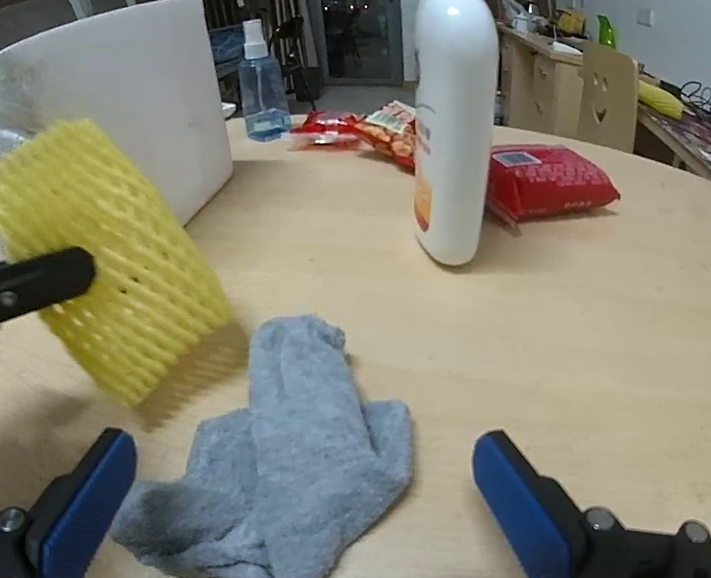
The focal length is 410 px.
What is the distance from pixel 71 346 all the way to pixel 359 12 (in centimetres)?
371.7

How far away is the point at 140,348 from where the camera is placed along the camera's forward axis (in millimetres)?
135

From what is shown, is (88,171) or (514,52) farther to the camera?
(514,52)

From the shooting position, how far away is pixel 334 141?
0.346 metres

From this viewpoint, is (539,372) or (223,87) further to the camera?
(223,87)

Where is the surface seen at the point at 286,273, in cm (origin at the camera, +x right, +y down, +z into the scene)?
(-3.8, -0.9, 22.1)

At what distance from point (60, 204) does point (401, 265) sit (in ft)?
0.555

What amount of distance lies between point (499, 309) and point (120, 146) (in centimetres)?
21.9

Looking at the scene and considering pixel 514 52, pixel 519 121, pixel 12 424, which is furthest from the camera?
pixel 519 121

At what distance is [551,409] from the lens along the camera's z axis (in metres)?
0.151

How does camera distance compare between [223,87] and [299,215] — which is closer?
[299,215]

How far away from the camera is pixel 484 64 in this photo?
14.8 centimetres

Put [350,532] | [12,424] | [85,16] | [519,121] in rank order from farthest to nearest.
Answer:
[519,121] > [85,16] > [12,424] > [350,532]

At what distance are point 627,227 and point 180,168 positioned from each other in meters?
0.327

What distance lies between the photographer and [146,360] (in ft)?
0.448

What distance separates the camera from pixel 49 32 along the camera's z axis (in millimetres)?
119

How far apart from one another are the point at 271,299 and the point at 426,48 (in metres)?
0.145

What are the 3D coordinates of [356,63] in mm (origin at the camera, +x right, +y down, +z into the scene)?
(61, -2022, 3265)

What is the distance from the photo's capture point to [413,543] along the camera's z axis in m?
0.114

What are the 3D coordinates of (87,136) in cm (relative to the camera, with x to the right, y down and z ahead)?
(-10.1, -6.2, 12.4)

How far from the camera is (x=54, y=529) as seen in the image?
0.174 feet

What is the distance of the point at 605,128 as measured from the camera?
0.718 metres

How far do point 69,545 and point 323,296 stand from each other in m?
0.164
